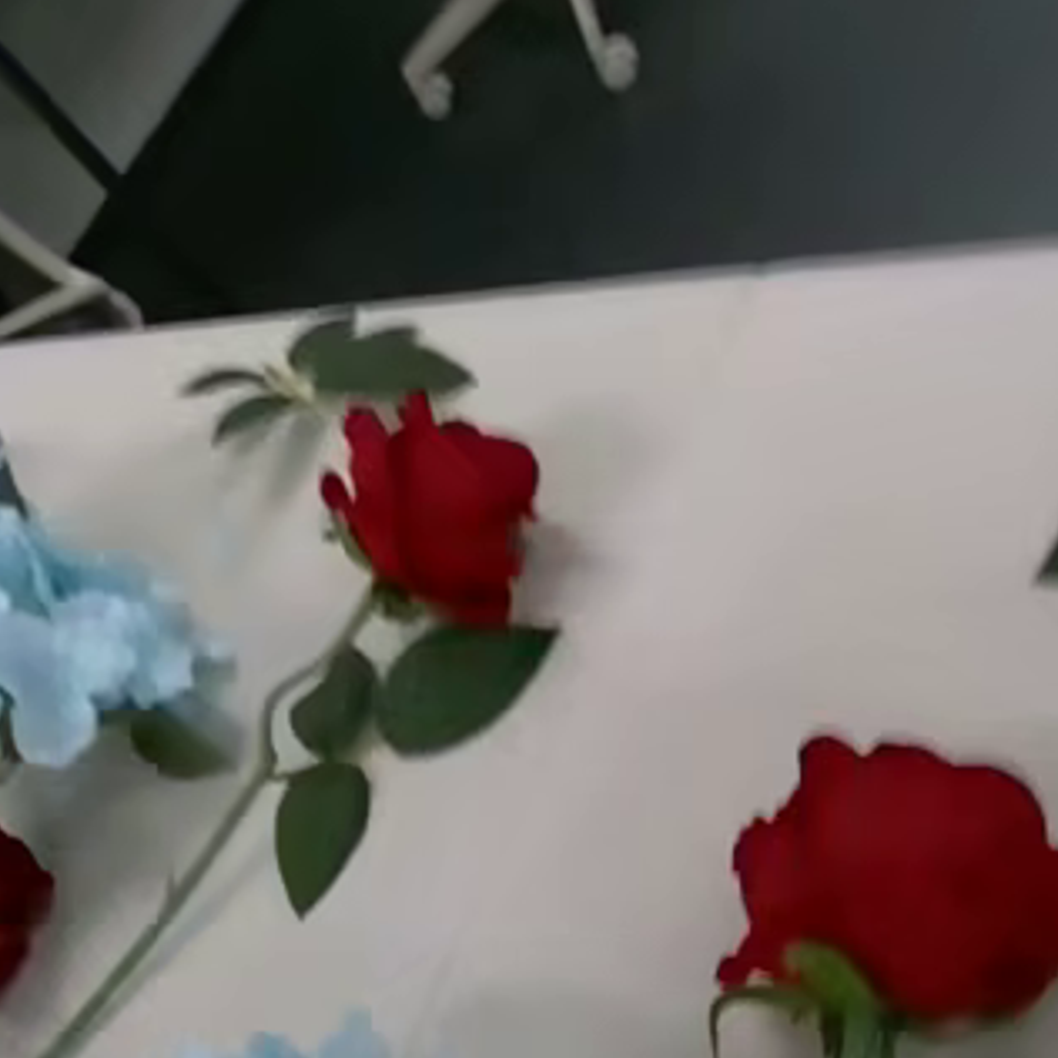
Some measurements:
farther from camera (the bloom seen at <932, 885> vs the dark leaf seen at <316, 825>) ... dark leaf
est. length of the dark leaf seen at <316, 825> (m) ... 0.06
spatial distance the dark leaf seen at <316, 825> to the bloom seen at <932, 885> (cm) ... 26
